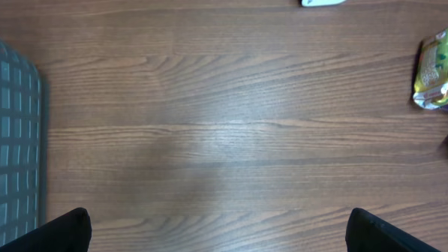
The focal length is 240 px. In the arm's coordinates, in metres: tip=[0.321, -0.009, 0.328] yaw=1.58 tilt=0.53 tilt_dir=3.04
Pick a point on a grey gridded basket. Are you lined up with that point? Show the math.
Grey gridded basket: at (8, 91)
Where the gripper would land: (200, 168)
Gap right in the picture ≈ -0.260 m
Gap up in the picture ≈ 0.106 m
Picture right, in the arm's axes = (cos(yaw), sin(yaw)) = (cos(1.58), sin(1.58)) = (-0.009, 1.000)
Picture up, in the arm's axes = (-sin(yaw), cos(yaw)) = (-1.000, -0.009)
Move = gap right · picture right + gap up · picture up = -0.260 · (-0.009, 1.000) + 0.106 · (-1.000, -0.009) = (-0.104, -0.261) m
Target = tip + move = (0.321, -0.009) + (-0.104, -0.261) = (0.217, -0.270) m
Distance to move = √((-0.104)² + (-0.261)²) = 0.281 m
Lined up (within 0.02 m)? 0.281 ≥ 0.02, so no
